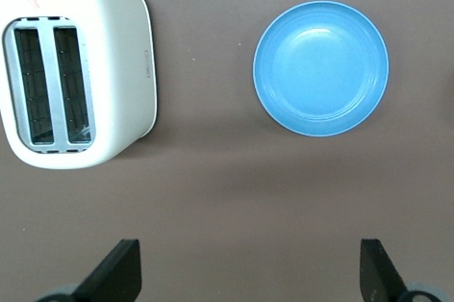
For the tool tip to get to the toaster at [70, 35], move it 22.3 centimeters left, 12.0 centimeters up and 26.8 centimeters forward.
